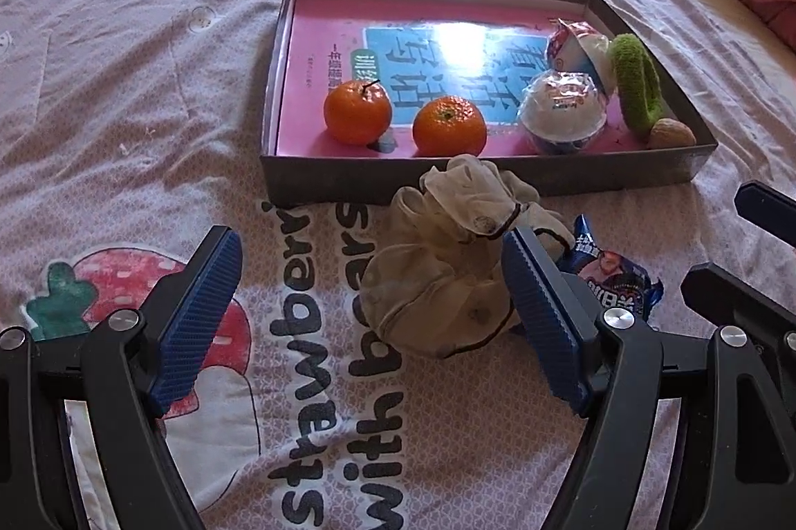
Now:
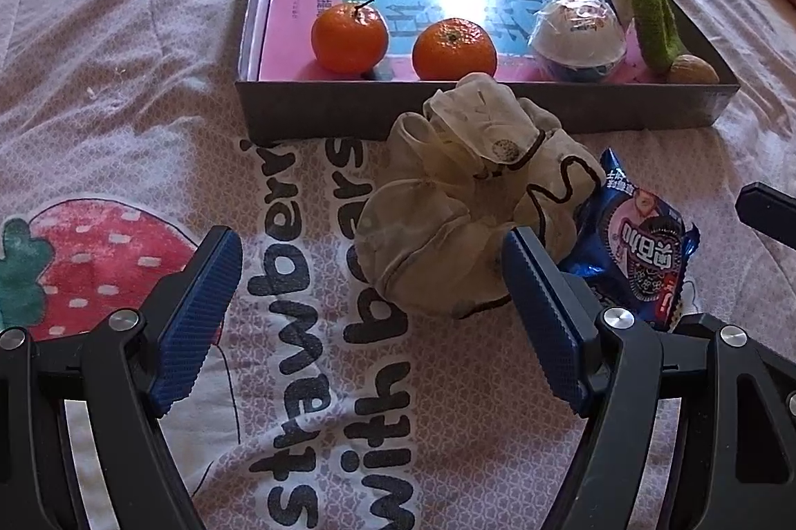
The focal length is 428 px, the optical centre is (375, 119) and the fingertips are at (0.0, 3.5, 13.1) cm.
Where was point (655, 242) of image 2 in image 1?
[618, 295]
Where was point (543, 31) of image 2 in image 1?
[529, 106]
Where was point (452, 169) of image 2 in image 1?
[442, 236]
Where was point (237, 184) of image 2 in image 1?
[259, 240]
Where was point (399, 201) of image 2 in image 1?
[396, 262]
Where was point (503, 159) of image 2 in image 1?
[483, 232]
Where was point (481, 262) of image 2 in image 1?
[463, 313]
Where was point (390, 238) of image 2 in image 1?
[388, 292]
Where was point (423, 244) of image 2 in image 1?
[415, 298]
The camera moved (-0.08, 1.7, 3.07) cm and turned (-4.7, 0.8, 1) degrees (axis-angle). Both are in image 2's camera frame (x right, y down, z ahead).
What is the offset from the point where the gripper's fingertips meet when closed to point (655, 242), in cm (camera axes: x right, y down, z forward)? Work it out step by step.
In image 1: (618, 295)
Lens distortion: too large to triangulate
Depth by eye ~ 13.9 cm
Right of the camera ~ 11.2 cm
Down from the camera ~ 4.9 cm
Offset = (right, down, depth) - fingertips = (11.2, 4.9, 13.9) - (0.0, 3.5, 13.1) = (11.2, 1.4, 0.8) cm
Between the fingers? no
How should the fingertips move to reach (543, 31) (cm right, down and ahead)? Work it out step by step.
In image 1: (529, 106)
Lens distortion: too large to triangulate
Depth by eye ~ 19.9 cm
Right of the camera ~ 8.4 cm
Down from the camera ~ -4.4 cm
Offset = (right, down, depth) - fingertips = (8.4, -4.4, 19.9) - (0.0, 3.5, 13.1) = (8.4, -7.9, 6.8) cm
Between the fingers? no
